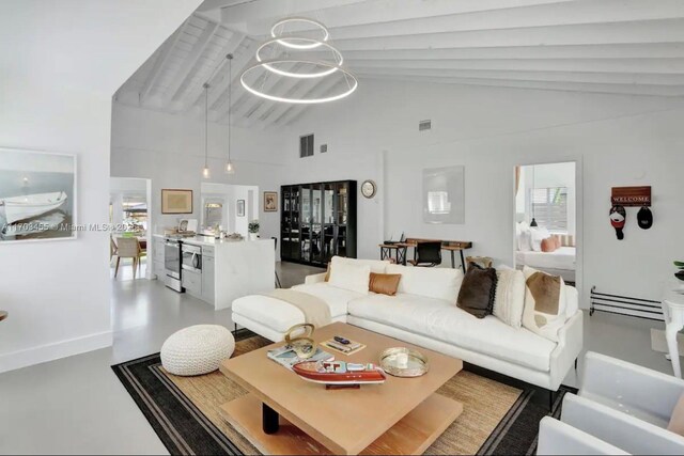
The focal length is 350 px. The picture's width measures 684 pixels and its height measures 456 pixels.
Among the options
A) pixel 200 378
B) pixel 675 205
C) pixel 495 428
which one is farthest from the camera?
pixel 675 205

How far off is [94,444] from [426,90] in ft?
22.6

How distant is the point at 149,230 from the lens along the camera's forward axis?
7.25 m

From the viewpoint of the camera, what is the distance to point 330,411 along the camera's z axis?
1.76m

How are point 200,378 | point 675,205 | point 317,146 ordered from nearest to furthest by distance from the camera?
point 200,378 < point 675,205 < point 317,146

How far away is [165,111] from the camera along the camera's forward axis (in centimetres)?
740

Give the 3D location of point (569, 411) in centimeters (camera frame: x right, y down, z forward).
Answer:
(107, 86, 162)

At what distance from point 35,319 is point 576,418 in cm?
410

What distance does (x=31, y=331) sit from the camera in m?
3.06

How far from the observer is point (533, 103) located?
5449mm

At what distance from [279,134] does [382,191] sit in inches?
150

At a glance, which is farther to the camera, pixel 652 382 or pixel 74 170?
pixel 74 170

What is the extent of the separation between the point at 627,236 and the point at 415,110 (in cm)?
412

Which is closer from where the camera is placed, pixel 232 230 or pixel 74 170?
pixel 74 170

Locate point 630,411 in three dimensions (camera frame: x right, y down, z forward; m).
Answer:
(1.53, 0.98, 1.84)

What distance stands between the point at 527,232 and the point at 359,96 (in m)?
4.89

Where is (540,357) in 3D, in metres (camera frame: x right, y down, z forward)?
(1.37, 0.89, 2.39)

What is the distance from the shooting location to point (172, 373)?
284 centimetres

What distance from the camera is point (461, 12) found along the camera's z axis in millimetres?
3578

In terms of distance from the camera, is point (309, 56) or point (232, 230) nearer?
point (309, 56)

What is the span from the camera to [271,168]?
9.41 metres

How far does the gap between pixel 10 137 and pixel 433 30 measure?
4316mm

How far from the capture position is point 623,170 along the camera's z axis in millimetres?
4691
